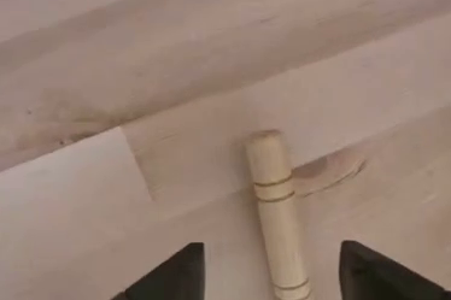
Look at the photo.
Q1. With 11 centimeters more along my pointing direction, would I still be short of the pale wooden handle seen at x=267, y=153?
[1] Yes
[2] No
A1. [2]

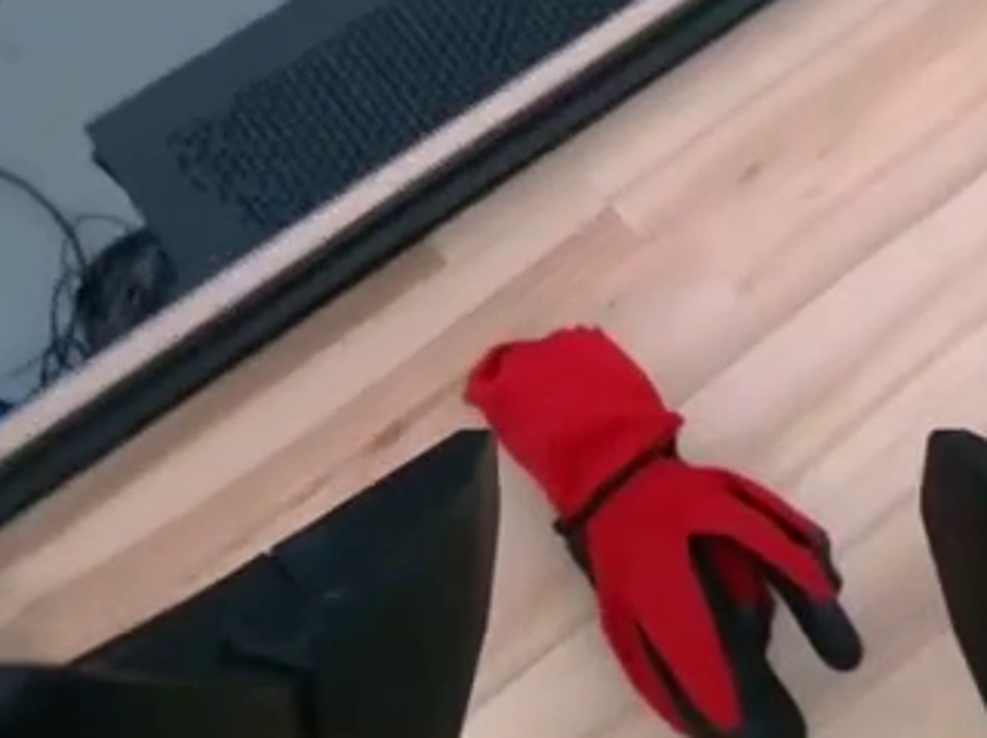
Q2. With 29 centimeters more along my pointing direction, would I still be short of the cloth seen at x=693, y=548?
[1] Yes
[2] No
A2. [2]

